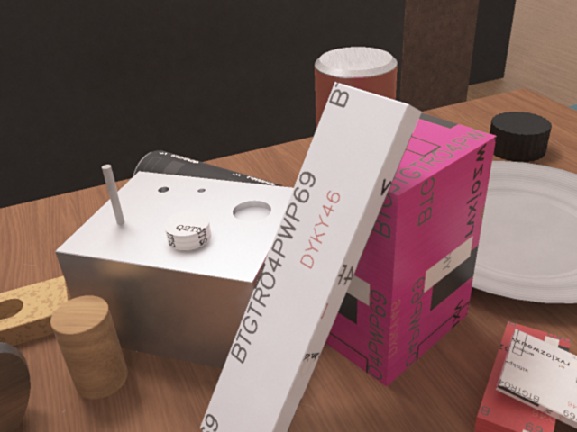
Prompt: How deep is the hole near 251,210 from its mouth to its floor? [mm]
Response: 5 mm

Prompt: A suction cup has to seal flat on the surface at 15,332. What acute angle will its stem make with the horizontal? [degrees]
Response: 0 deg

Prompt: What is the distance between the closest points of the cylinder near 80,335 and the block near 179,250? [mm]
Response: 10 mm

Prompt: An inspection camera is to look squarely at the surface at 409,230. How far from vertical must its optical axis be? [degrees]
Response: 90 deg

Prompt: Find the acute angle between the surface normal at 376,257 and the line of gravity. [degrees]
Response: 90 deg

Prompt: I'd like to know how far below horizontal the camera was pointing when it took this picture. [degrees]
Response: 33 deg

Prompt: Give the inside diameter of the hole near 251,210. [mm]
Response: 25 mm

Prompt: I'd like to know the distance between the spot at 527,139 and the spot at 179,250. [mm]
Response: 366 mm

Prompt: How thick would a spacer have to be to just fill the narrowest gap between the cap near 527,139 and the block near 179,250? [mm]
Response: 256 mm

